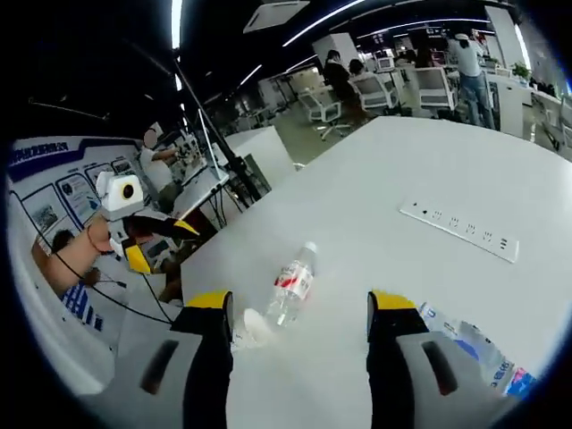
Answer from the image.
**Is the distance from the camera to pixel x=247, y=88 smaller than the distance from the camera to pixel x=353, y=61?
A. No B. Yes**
A

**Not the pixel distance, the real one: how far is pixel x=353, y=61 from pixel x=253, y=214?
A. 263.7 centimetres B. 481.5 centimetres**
A

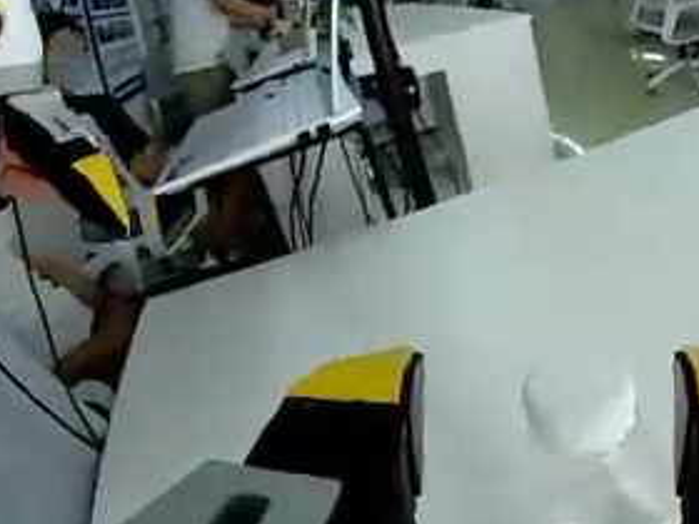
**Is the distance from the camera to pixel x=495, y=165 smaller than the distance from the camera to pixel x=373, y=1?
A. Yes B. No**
B

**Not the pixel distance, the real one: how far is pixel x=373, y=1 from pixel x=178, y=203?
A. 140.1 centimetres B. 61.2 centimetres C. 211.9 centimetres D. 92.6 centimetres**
A

